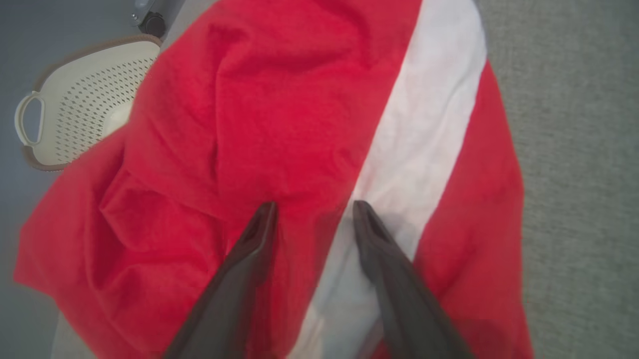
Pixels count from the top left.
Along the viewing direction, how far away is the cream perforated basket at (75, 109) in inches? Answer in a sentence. From where the picture was taken, the cream perforated basket at (75, 109) is about 20.4 inches away.
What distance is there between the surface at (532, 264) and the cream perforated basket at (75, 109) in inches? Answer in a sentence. Going straight from the surface at (532, 264) to the cream perforated basket at (75, 109) covers 30.8 inches.
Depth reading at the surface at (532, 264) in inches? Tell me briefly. The scene depth at the surface at (532, 264) is 3.9 inches.
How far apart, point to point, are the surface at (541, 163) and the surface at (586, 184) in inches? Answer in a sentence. The real-world distance between the surface at (541, 163) and the surface at (586, 184) is approximately 0.8 inches.
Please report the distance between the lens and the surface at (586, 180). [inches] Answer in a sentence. The range from the camera to the surface at (586, 180) is 4.0 inches.
